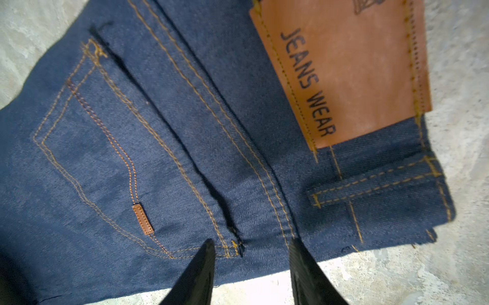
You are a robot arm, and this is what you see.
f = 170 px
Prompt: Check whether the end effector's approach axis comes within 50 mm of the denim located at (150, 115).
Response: no

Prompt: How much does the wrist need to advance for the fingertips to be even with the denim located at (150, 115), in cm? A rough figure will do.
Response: Close to 4 cm.

